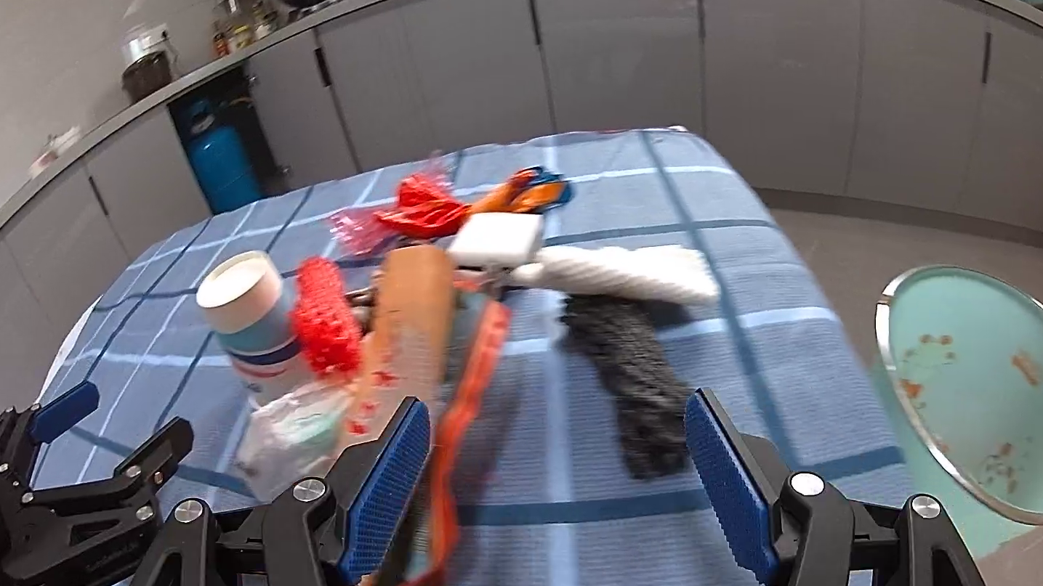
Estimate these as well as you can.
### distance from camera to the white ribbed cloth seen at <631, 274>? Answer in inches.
Estimated at 9 in.

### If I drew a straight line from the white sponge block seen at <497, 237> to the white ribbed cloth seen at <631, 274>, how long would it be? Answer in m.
Roughly 0.11 m.

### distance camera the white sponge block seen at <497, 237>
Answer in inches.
12 in from the camera.

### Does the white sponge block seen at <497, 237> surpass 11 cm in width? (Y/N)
N

